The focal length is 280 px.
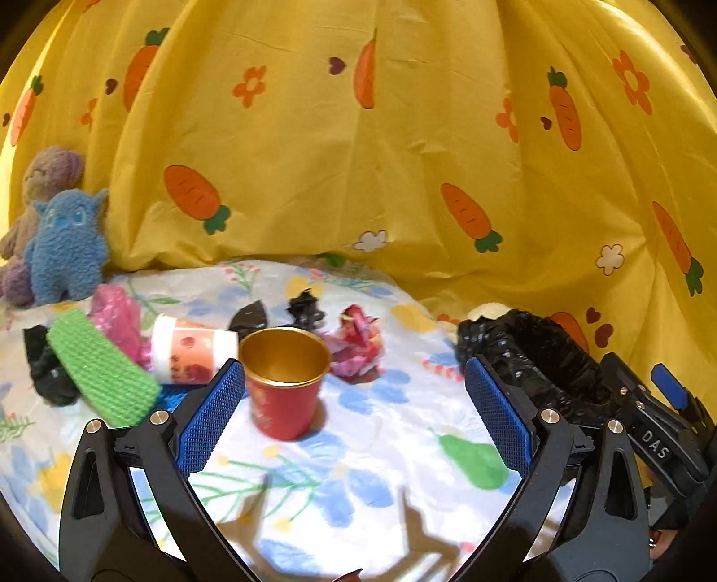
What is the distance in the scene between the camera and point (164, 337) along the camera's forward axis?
0.195 m

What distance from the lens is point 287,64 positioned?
1.019 feet

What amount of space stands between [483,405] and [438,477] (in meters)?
0.161

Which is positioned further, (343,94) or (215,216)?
(215,216)

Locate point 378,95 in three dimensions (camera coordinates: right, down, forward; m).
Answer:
(0.036, -0.341, 0.388)

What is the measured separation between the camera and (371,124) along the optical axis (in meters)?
0.375

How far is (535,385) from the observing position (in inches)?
9.96

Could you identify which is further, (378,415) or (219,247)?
(219,247)

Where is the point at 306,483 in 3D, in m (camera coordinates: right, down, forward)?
(-0.040, 0.152, 0.175)

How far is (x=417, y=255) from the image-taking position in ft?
1.886

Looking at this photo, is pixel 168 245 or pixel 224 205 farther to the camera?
pixel 224 205

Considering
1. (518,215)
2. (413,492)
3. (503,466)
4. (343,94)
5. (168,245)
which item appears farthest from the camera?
(518,215)

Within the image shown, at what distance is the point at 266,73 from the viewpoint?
329 mm

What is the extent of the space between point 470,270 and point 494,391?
55.6cm

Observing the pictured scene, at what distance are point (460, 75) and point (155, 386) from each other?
0.627 metres

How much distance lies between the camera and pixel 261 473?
0.564ft

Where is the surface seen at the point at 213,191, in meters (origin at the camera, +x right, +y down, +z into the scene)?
(-0.271, -0.186, 0.436)

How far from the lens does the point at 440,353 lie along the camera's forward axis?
0.376m

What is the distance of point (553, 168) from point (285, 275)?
57.1cm

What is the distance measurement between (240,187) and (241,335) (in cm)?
28.9

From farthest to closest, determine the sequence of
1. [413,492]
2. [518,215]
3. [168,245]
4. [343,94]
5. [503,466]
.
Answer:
[518,215], [168,245], [343,94], [503,466], [413,492]

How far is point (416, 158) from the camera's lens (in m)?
0.508

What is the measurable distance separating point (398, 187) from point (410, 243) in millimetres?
114
